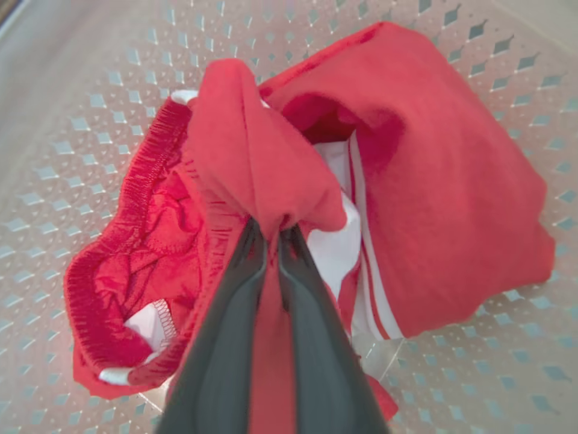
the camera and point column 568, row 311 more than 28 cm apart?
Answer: no
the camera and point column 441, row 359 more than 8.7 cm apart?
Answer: yes
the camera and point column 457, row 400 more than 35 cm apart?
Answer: no
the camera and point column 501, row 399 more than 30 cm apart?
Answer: no
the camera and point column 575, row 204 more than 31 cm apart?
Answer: no
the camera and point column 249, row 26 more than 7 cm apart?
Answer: yes
